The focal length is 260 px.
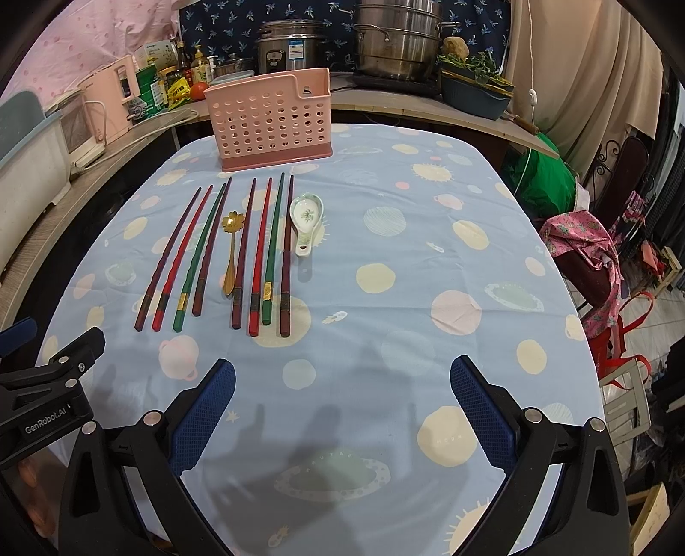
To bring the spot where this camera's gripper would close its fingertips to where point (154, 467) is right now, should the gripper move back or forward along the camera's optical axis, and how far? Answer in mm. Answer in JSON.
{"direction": "back", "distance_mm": 86}

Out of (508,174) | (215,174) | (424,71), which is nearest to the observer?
(215,174)

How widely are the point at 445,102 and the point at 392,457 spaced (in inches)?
35.55

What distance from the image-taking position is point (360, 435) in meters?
0.16

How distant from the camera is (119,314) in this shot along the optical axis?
213 millimetres

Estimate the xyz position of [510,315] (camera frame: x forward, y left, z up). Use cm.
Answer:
(21.8, -15.9, -2.7)

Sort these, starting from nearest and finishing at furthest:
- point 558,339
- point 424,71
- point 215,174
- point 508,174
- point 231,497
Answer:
point 231,497 → point 558,339 → point 215,174 → point 424,71 → point 508,174

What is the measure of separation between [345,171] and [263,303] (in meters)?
0.24

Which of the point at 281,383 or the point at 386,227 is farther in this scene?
the point at 386,227

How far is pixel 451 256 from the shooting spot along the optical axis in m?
0.26

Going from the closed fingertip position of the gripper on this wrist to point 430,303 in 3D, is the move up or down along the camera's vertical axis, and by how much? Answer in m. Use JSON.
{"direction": "up", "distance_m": 0.022}

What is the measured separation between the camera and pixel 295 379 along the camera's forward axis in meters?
0.19

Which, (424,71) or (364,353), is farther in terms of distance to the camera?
(424,71)

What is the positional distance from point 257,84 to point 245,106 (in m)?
0.04

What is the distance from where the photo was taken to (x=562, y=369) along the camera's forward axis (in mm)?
180

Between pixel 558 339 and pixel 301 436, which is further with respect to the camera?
pixel 558 339

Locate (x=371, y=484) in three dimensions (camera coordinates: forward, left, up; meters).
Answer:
(0.140, -0.018, -0.132)

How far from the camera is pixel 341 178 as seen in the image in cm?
34.6

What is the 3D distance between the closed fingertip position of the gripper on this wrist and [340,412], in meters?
0.07

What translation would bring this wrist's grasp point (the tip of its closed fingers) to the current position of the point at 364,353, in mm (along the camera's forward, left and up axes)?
(70, -14, -14)

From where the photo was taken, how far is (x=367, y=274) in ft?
0.81

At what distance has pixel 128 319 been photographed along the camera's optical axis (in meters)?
0.21

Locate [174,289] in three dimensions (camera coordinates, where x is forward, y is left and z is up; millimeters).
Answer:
(234, 175, -2)

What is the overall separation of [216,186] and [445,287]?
0.34 metres

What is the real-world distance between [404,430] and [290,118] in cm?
40.8

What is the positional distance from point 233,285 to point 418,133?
49.8cm

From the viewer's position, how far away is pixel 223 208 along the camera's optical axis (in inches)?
12.28
